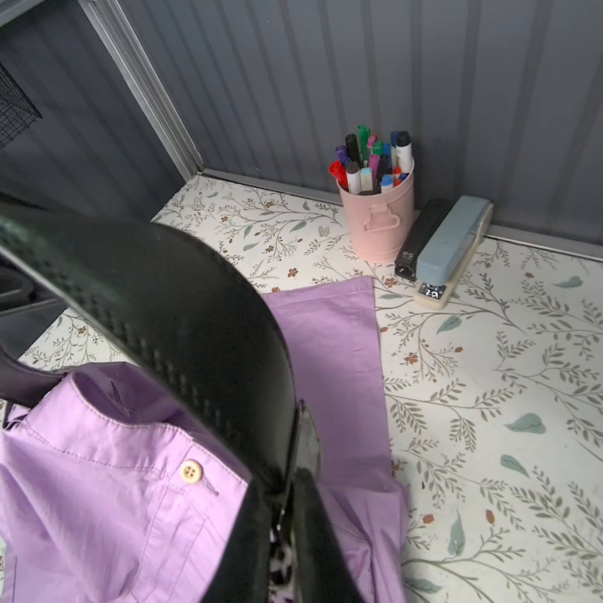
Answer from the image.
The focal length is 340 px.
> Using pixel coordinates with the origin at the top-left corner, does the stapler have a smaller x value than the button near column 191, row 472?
no
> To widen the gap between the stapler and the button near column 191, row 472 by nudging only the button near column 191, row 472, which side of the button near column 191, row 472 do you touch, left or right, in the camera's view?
right
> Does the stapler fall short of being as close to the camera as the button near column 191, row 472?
yes
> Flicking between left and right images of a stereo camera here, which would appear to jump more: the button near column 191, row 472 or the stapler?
the button
